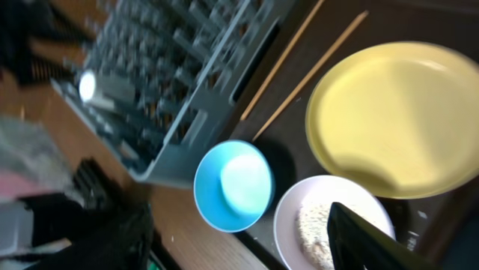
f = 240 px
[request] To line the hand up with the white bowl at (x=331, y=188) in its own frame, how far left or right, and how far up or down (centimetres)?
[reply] right by 10.7, down by 10.1
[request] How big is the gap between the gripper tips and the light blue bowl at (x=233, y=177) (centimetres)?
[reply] 28.5
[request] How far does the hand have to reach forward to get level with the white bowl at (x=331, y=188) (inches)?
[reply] 6.1
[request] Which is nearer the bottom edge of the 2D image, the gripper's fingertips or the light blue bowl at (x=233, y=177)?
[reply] the gripper's fingertips
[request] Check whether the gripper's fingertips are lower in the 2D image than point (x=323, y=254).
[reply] no
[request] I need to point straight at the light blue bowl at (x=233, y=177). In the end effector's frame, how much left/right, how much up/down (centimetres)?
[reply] left by 0.7, down by 14.7
